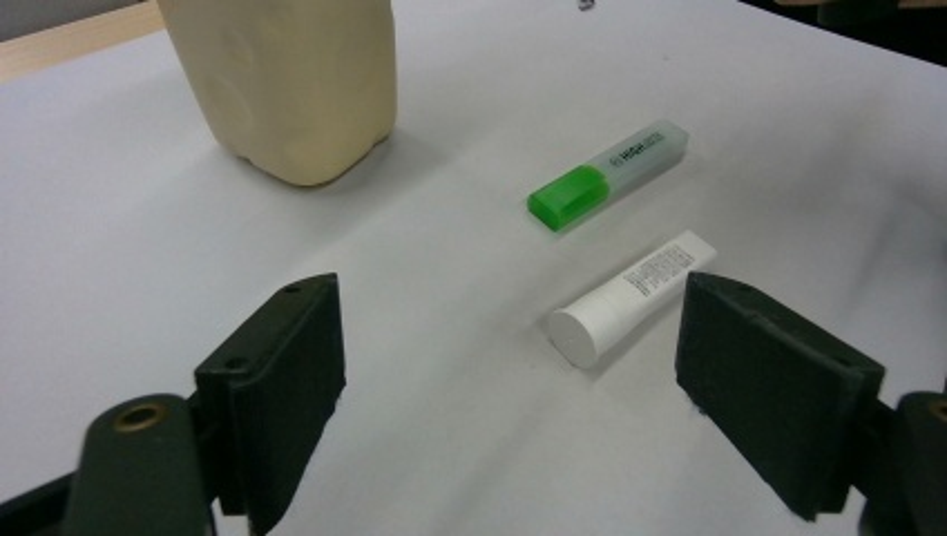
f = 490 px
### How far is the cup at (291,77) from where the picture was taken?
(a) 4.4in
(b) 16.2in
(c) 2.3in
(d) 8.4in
d

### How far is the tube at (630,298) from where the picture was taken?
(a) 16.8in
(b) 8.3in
b

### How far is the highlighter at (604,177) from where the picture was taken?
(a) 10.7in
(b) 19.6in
a

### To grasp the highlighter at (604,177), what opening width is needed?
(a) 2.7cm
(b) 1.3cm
a

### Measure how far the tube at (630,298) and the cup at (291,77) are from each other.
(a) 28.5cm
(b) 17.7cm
b

